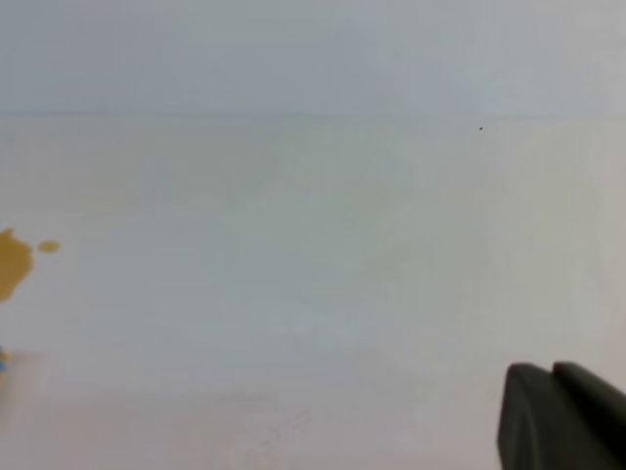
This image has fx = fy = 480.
1. Checking: how far is point (434,228) from my camera right now? Answer in inches. Roughly is fine.
Around 16 in
2. Point (22,104) — depth? Answer in inches. Roughly is fine.
Around 20 in
3. Which one's further back, point (273,273) or point (290,402)?
Point (273,273)
4. Is the distance from the camera to point (192,256) smaller than the distance from the camera to point (531,141)? Yes or no?
Yes
